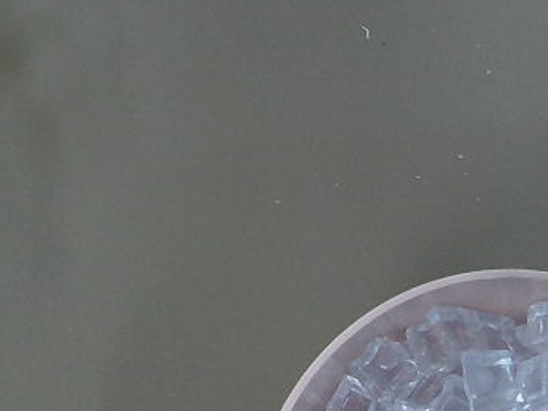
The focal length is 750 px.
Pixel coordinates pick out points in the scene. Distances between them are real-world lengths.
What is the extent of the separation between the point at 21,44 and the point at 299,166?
16.4 centimetres

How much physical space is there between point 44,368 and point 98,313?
37 millimetres

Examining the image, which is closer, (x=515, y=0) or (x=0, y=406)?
(x=0, y=406)

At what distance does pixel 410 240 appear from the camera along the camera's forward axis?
1.260ft

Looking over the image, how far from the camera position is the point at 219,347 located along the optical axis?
1.239 ft

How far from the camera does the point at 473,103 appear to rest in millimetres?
399

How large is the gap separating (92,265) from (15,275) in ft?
0.128

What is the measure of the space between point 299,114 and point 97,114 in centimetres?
10.7

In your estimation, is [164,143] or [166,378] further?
[164,143]

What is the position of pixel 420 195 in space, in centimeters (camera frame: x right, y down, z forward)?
(7.7, -0.6, 38.9)

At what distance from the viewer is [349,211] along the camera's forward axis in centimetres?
38.9

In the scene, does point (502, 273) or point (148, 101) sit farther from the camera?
point (148, 101)

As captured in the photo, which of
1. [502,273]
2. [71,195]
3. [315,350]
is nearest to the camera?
[502,273]

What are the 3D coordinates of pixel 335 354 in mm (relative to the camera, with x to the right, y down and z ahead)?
(23, 57, 283)

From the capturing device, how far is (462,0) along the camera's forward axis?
0.412 m

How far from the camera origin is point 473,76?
0.402 m

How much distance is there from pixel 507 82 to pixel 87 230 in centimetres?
23.5

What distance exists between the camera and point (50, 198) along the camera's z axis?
40.1cm

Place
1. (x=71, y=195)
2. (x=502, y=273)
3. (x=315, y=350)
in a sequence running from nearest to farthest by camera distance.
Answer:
(x=502, y=273) → (x=315, y=350) → (x=71, y=195)

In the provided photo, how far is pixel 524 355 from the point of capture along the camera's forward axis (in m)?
0.298

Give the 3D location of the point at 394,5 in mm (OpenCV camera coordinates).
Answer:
(66, -110, 414)

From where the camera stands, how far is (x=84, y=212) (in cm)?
39.8
